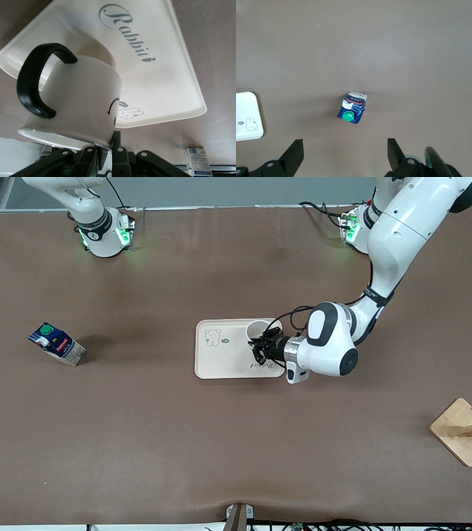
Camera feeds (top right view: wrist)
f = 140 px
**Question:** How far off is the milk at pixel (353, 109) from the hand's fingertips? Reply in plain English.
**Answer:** The straight-line distance between the gripper tips and the milk at pixel (353, 109) is 268 millimeters.

